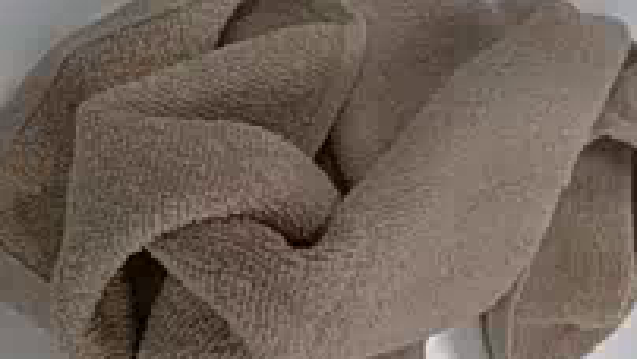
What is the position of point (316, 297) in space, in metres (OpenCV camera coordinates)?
(-0.001, 0.029, 0.166)

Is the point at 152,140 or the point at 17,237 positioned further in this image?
the point at 17,237

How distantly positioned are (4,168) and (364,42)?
138mm

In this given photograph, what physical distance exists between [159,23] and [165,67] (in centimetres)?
1.7

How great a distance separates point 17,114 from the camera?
22.2 centimetres

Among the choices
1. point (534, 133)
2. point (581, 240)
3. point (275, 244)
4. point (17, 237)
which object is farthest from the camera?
point (581, 240)

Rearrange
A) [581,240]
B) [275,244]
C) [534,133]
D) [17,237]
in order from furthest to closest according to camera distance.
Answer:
[581,240]
[534,133]
[17,237]
[275,244]

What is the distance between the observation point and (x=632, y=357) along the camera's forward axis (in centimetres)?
43.1

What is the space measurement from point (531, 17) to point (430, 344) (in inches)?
6.11

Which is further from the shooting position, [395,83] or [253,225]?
[395,83]

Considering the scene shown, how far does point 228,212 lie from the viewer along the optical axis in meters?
0.167

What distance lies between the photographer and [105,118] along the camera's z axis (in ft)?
0.596

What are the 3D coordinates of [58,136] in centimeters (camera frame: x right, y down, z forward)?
(-8.9, -1.5, 22.4)

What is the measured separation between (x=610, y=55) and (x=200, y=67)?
0.592ft

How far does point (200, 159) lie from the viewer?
0.169m

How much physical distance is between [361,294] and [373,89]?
105mm

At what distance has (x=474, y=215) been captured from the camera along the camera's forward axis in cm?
23.2

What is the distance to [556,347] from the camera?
1.181 feet

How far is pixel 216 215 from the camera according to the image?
16.5cm

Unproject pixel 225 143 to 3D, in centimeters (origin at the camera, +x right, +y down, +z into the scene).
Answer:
(-2.4, -0.9, 17.4)

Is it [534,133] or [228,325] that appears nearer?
[228,325]

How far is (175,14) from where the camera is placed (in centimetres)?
22.1
